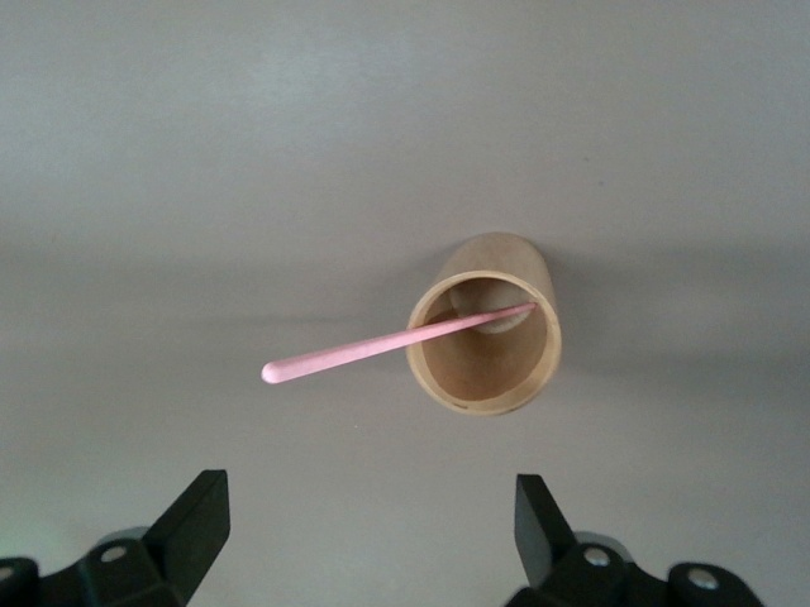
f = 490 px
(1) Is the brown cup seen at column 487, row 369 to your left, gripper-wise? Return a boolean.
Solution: False
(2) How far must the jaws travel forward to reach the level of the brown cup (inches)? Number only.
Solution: 5.8
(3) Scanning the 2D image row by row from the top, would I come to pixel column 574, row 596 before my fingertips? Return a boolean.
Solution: False
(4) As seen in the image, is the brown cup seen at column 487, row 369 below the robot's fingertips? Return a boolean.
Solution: False
